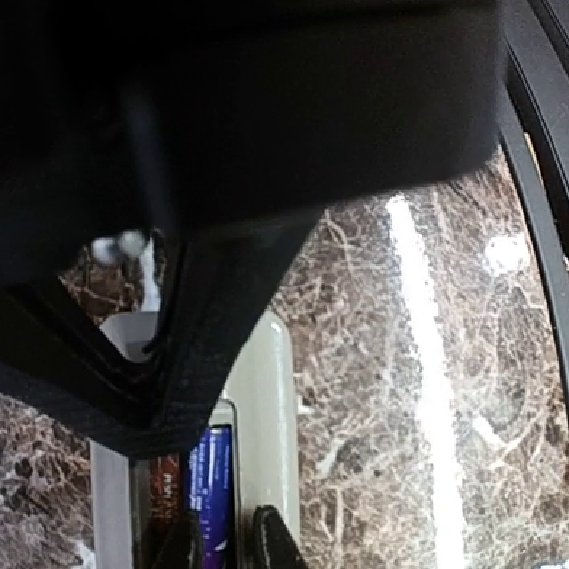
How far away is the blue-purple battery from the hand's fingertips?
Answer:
15 millimetres
